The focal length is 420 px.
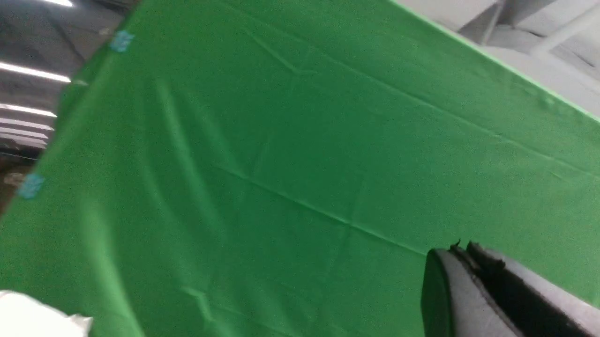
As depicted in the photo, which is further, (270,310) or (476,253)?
(270,310)

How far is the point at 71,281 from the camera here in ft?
2.107

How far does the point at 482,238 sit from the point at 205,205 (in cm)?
49.1

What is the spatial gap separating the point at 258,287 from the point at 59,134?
15.51 inches

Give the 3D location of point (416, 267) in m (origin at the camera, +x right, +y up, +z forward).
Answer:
(0.200, -0.165, 0.744)

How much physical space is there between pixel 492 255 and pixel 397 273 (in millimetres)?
657

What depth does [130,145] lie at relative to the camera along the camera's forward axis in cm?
67.6

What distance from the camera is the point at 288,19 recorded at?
0.727 m

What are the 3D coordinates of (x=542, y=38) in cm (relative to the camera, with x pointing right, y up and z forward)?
(110.9, 62.7, 196.0)

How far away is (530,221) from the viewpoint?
78.4 cm

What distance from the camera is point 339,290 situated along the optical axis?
716mm

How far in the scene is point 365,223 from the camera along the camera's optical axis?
731 mm

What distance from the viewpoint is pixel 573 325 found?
0.274 feet

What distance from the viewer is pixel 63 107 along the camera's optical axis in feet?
2.188

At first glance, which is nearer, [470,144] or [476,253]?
[476,253]

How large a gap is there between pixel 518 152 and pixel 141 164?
2.187 ft

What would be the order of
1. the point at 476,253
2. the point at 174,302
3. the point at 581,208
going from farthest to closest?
the point at 581,208, the point at 174,302, the point at 476,253

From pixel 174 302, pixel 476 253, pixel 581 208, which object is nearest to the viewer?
pixel 476 253

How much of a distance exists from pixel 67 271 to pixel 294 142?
15.90 inches

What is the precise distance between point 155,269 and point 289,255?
0.213 metres

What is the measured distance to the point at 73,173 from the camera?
0.660 metres

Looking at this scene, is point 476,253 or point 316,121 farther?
point 316,121

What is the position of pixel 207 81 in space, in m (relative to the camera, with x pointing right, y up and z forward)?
(-0.155, 0.153, 0.700)
